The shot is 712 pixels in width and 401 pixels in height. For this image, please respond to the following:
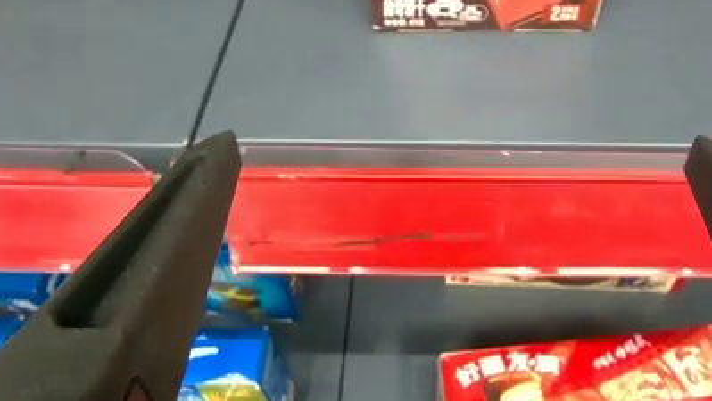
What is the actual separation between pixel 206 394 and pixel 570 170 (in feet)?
1.248

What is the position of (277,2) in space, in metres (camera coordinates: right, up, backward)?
(-0.034, 0.087, -0.257)

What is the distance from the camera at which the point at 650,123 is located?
19.5cm

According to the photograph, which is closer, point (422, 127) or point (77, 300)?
point (77, 300)

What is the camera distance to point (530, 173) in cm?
19.2

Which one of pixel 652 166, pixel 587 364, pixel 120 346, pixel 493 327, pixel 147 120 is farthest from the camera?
pixel 493 327

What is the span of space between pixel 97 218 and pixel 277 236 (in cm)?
6.5

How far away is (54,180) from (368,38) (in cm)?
12.6

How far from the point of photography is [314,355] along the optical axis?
1.975 feet

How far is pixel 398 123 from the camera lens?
0.207 metres

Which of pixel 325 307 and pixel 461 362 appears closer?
pixel 461 362

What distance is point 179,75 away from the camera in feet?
0.771

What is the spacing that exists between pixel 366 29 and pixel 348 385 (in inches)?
16.67

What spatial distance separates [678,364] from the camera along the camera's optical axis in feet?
1.431

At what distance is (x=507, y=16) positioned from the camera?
0.735 feet

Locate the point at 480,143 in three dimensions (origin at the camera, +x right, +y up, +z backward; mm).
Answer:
(43, 20, -197)

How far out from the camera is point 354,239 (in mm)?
209

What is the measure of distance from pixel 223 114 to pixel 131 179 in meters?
0.038

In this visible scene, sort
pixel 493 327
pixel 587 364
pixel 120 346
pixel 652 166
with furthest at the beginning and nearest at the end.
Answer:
pixel 493 327 → pixel 587 364 → pixel 652 166 → pixel 120 346

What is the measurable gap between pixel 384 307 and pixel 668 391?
0.284 m

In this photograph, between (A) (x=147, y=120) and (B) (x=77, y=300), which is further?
(A) (x=147, y=120)

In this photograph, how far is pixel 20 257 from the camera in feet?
0.769

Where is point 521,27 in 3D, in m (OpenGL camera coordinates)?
(0.068, 0.071, -0.228)
